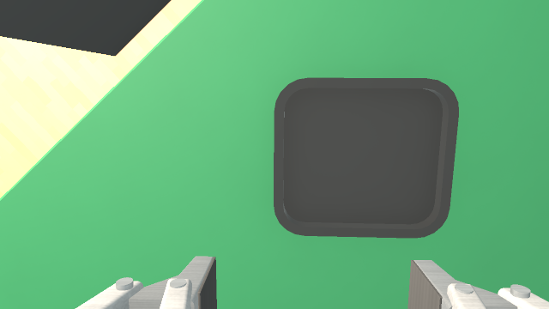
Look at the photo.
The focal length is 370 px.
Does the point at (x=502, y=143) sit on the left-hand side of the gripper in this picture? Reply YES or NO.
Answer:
NO
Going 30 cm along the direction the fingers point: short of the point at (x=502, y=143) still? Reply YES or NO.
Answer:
NO
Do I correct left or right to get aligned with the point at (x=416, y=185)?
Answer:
right
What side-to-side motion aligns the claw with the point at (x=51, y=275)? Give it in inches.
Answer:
left 7.9
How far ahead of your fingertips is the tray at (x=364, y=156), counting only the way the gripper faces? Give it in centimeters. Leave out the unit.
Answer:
15.1
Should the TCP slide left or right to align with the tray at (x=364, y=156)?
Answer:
right
